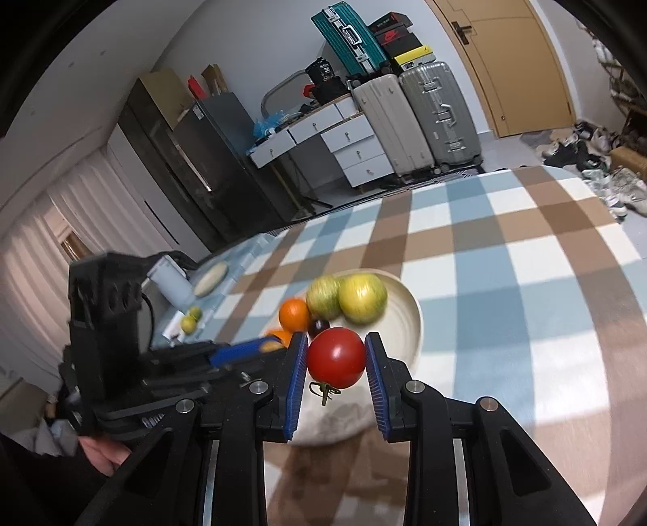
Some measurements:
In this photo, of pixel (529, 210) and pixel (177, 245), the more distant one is pixel (177, 245).
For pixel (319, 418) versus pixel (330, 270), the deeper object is pixel (330, 270).
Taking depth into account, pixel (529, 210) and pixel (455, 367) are 243 millimeters apart.
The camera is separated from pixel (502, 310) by 190 millimeters.
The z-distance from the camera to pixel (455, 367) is 180 millimeters.
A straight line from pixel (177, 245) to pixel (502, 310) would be 3727 millimeters long.
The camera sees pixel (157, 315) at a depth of 1136 millimeters.
